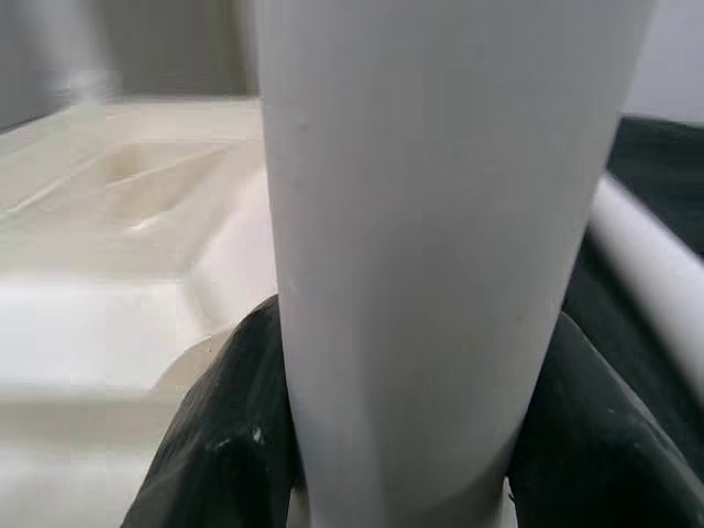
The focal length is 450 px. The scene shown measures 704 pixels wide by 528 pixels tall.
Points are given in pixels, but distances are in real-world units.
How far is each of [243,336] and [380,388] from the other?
2.4 cm

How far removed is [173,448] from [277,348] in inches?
0.72

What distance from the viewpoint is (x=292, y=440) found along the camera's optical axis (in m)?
0.064

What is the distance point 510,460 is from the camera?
0.214 ft

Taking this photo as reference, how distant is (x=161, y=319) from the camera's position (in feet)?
0.729

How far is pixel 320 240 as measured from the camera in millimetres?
53

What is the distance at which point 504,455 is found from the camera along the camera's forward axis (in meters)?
0.063

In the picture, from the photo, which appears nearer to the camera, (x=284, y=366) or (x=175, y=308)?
(x=284, y=366)

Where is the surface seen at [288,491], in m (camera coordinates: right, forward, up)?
(-0.009, 0.065, -0.034)

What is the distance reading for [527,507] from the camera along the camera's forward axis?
0.062m

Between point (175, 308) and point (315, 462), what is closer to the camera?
point (315, 462)

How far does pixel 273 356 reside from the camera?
0.063 meters

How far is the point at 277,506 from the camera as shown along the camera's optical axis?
0.197 ft

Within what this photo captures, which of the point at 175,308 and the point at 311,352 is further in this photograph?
the point at 175,308

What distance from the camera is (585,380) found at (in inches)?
2.26

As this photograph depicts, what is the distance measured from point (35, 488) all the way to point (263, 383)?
135 mm

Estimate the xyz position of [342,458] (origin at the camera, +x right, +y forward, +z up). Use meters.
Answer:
(-0.001, 0.060, -0.027)

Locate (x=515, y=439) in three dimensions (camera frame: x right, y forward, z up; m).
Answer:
(0.023, 0.063, -0.026)

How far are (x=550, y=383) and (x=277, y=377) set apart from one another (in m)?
0.037

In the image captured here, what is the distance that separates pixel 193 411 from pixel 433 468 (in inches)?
1.28
